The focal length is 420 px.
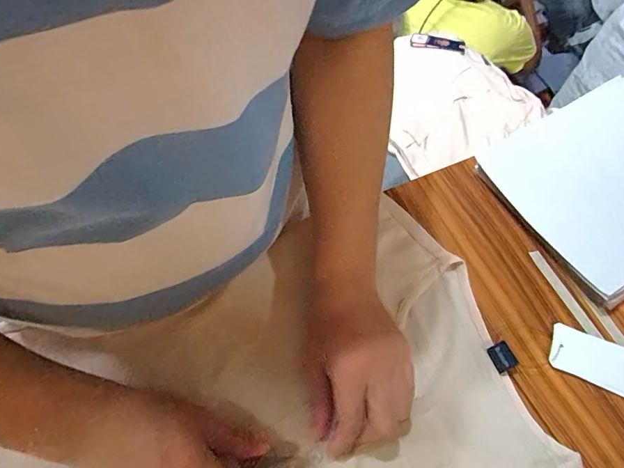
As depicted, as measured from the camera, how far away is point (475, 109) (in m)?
0.826

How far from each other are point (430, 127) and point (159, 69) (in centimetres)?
73.8

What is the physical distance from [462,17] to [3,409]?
54.11 inches

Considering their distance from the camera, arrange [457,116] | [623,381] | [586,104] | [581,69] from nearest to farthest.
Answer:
[623,381], [586,104], [457,116], [581,69]

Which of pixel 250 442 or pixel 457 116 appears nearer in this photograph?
pixel 250 442

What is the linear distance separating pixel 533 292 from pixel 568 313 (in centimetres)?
3.8

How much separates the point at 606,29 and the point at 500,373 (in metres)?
1.133

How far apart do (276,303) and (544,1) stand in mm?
2040

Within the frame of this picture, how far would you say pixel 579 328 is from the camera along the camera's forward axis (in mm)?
407

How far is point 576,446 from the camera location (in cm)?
35.9

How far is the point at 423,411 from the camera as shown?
14.91 inches

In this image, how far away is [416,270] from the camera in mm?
441

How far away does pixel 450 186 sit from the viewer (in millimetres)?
485

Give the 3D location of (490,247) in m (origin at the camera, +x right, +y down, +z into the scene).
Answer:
(0.199, 0.015, 0.453)

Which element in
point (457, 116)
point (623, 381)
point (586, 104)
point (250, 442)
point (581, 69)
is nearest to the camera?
point (250, 442)

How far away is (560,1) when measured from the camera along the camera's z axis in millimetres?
1741

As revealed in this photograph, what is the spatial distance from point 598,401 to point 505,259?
0.517 feet

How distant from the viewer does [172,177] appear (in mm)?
241

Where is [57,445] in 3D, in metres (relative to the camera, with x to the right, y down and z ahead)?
(-0.177, 0.147, 0.304)

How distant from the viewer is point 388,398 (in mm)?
335

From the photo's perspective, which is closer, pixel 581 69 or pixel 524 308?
pixel 524 308

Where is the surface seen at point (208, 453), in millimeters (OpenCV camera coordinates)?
(-76, 163, 315)

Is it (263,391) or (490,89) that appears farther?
(490,89)
